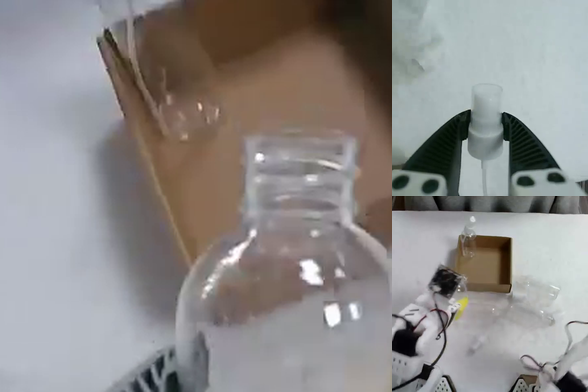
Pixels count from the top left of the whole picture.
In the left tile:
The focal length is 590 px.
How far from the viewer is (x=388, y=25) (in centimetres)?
31.0

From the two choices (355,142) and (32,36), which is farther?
(32,36)

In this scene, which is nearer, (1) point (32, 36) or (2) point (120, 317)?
(2) point (120, 317)

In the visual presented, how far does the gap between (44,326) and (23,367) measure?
21 millimetres

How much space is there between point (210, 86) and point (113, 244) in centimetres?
10.0

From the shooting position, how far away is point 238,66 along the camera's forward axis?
336mm

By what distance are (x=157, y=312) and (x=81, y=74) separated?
0.158 meters

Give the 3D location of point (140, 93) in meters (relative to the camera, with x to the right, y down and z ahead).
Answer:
(-0.028, -0.052, 0.312)

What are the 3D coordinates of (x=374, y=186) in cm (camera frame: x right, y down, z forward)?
(8.6, -0.5, 28.2)

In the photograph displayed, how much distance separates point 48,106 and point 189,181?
4.16 inches

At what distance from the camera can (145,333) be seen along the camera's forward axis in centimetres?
28.1

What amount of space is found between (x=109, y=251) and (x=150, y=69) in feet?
0.302

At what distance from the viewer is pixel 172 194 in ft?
0.963

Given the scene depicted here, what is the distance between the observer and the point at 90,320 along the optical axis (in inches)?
11.46

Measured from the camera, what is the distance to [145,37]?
0.280 metres

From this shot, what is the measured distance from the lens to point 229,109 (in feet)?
1.062

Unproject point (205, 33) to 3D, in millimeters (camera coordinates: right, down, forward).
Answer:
(6, -88, 335)

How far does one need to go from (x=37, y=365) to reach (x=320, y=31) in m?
0.229

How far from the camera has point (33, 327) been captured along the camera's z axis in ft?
0.973

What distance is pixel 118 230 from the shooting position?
1.021ft
